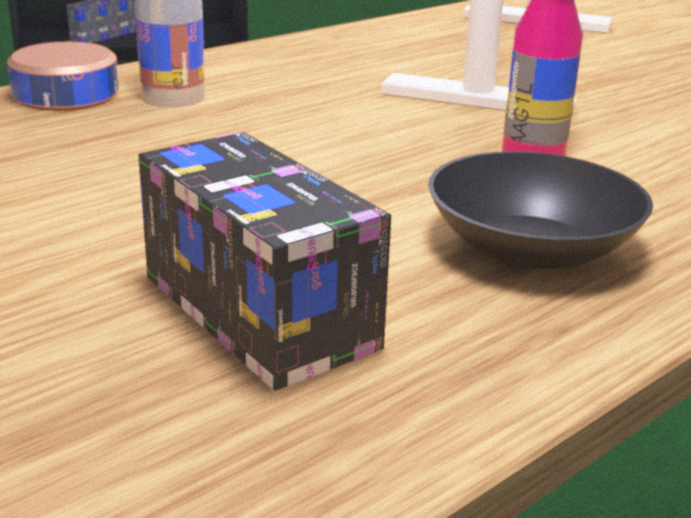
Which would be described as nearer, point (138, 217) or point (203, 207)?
point (203, 207)

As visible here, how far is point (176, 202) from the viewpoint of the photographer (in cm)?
45.8

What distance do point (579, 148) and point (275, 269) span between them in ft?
1.264

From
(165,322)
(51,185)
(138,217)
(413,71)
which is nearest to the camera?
(165,322)

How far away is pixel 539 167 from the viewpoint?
60.1 cm

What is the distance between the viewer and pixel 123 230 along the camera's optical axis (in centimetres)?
56.6

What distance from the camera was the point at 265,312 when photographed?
412 mm

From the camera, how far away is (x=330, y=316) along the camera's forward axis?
42.7cm

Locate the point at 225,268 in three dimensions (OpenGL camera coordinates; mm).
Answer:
(-54, -5, -433)

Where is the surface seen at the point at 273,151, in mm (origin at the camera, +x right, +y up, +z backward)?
(-37, 55, -488)

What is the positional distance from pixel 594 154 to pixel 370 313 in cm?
32.9

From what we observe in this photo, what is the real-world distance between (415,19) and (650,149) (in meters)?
0.423

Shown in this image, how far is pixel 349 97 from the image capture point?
0.805 m

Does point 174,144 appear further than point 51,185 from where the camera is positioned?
Yes

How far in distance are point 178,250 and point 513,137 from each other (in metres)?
0.302

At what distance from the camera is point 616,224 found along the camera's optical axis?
21.96 inches

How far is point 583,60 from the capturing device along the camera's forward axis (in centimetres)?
93.4
